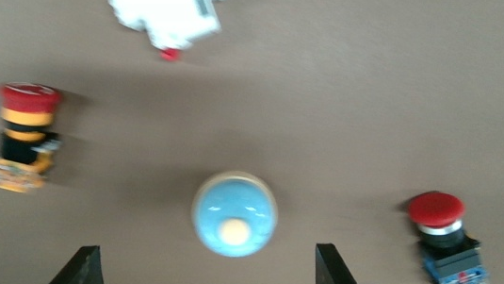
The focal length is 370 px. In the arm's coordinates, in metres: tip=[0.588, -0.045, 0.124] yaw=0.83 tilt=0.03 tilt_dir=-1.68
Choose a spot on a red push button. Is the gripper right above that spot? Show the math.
Red push button: at (444, 245)
Where the gripper would land: (220, 171)
Offset right in the picture ≈ 0.170 m
Offset up in the picture ≈ -0.053 m
Picture right, in the arm's axes = (cos(yaw), sin(yaw)) = (cos(0.83), sin(0.83)) = (0.675, 0.738)
Picture up, in the arm's axes = (-sin(yaw), cos(yaw)) = (-0.738, 0.675)
Move = offset right × picture right + offset up × picture up = 0.170 × (0.675, 0.738) + (-0.053) × (-0.738, 0.675) = (0.154, 0.090) m
Target = tip + move = (0.588, -0.045) + (0.154, 0.090) = (0.742, 0.045) m
Length of the move = √(0.154² + 0.090²) = 0.178 m
Lined up (within 0.02 m)? 0.178 ≥ 0.02, so no
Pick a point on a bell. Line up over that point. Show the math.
Bell: at (234, 212)
Where the gripper would land: (220, 171)
Offset right in the picture ≈ 0.011 m
Offset up in the picture ≈ -0.022 m
Picture right, in the arm's axes = (cos(yaw), sin(yaw)) = (cos(0.83), sin(0.83)) = (0.675, 0.738)
Picture up, in the arm's axes = (-sin(yaw), cos(yaw)) = (-0.738, 0.675)
Move = offset right × picture right + offset up × picture up = 0.011 × (0.675, 0.738) + (-0.022) × (-0.738, 0.675) = (0.024, -0.007) m
Target = tip + move = (0.588, -0.045) + (0.024, -0.007) = (0.612, -0.052) m
Length of the move = √(0.024² + (-0.007)²) = 0.025 m
Lined up before moving (within 0.02 m)? 0.025 ≥ 0.02, so no
